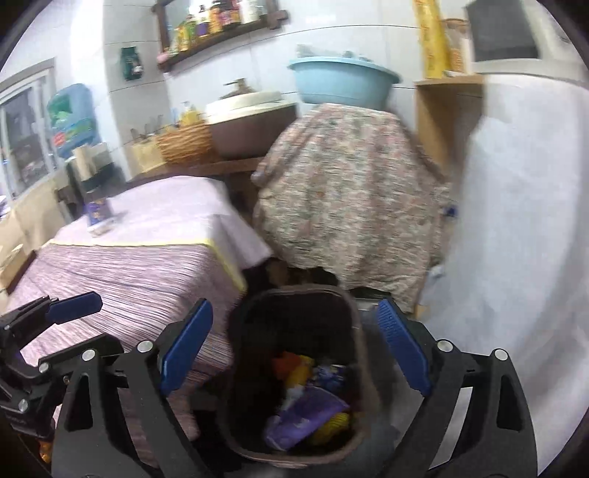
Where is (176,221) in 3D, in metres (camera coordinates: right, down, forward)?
(-0.199, -0.027, 0.344)

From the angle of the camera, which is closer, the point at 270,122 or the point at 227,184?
the point at 270,122

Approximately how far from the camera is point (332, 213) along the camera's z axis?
2.054ft

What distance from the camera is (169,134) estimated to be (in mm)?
664

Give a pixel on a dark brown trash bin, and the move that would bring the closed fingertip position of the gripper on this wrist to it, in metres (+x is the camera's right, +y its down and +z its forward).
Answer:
(353, 309), offset (0.094, 0.079, 0.216)

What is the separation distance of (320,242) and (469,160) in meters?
0.492

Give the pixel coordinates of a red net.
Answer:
(285, 362)

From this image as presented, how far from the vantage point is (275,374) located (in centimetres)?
46.0

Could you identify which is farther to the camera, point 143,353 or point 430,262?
point 430,262

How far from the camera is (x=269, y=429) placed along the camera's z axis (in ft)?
0.919

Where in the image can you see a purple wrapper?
(309, 408)

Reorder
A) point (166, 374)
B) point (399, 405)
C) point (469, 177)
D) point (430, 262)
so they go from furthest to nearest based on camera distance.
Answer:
point (430, 262), point (399, 405), point (469, 177), point (166, 374)

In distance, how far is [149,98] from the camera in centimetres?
86.6

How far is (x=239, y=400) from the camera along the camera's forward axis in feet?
0.953

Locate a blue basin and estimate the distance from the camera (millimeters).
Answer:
[342,83], 482 millimeters

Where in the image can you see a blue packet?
(98, 213)

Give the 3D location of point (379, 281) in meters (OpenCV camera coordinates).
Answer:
(0.287, 0.149, 0.723)

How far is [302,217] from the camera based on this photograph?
655mm

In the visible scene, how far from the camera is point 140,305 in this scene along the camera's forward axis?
0.201 metres

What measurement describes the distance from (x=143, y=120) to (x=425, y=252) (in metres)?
1.384

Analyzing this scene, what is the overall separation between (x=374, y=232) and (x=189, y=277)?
1.662ft

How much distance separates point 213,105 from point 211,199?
1.120ft
